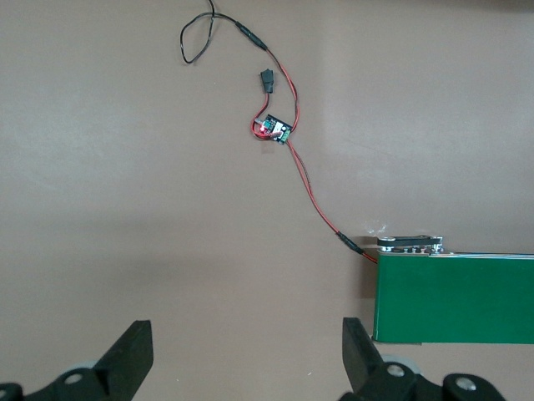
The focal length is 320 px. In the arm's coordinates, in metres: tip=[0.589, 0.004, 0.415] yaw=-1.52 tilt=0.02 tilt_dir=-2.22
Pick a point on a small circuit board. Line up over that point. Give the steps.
Small circuit board: pixel (275, 127)
Going straight down, the gripper lands at: (260, 215)
Gap right in the image ≈ 0.029 m
Gap up in the image ≈ 0.155 m
Image right, in the arm's axes = (cos(yaw), sin(yaw)) = (cos(-1.52), sin(-1.52)) = (0.051, -0.999)
Image up, in the arm's axes = (-sin(yaw), cos(yaw)) = (0.999, 0.051)
Move = gap right * image right + gap up * image up = 0.029 * (0.051, -0.999) + 0.155 * (0.999, 0.051) = (0.156, -0.021) m
Target = tip + move = (0.589, 0.004) + (0.156, -0.021) = (0.745, -0.017) m
Length of the move = sqrt(0.156^2 + (-0.021)^2) = 0.157 m
Lined up before moving (within 0.02 m)? 0.157 >= 0.02, so no
